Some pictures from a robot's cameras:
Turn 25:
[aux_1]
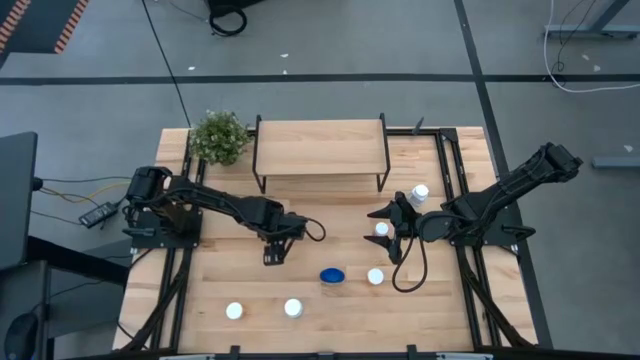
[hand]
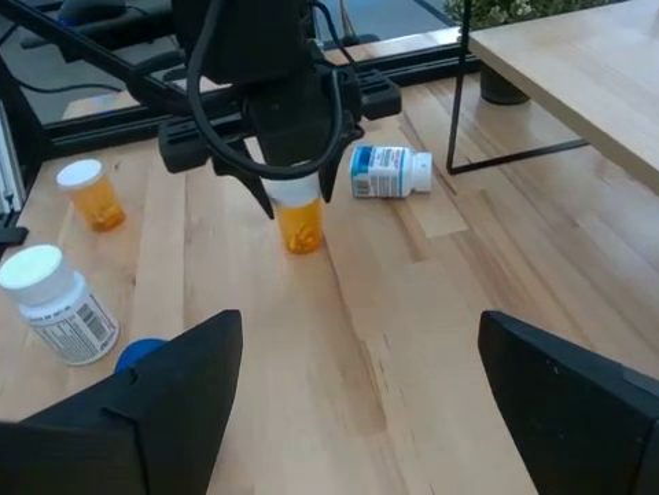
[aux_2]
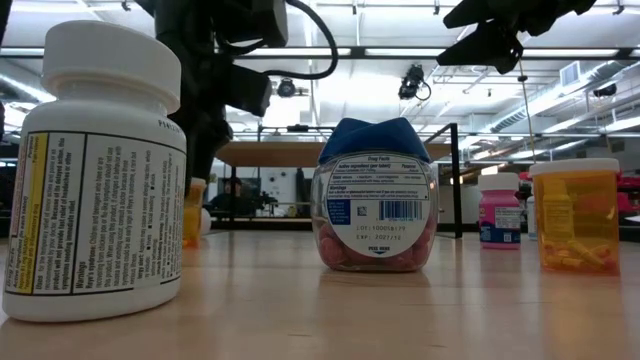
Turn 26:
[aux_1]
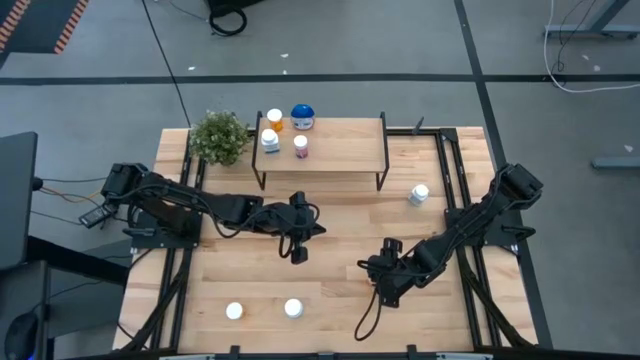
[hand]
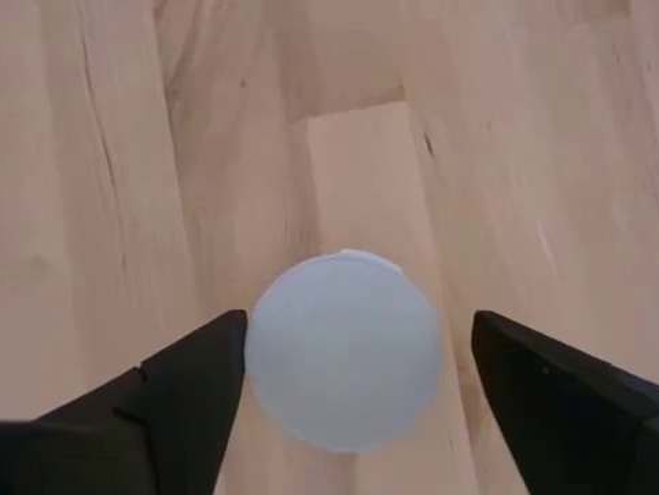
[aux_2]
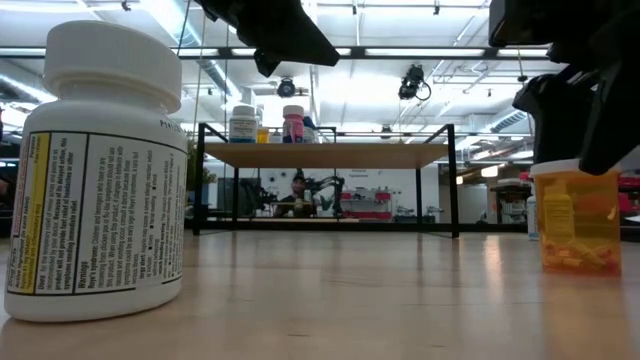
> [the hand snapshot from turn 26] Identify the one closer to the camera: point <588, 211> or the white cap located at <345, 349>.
the white cap located at <345, 349>
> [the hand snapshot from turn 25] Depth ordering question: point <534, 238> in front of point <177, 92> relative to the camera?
yes
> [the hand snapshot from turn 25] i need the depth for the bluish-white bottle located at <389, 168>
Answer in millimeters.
446 mm
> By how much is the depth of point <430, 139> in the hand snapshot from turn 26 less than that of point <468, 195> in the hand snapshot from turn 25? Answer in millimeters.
290 mm
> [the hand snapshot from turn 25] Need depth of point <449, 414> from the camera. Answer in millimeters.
301 mm
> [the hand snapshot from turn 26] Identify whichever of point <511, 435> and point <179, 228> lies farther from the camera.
point <179, 228>
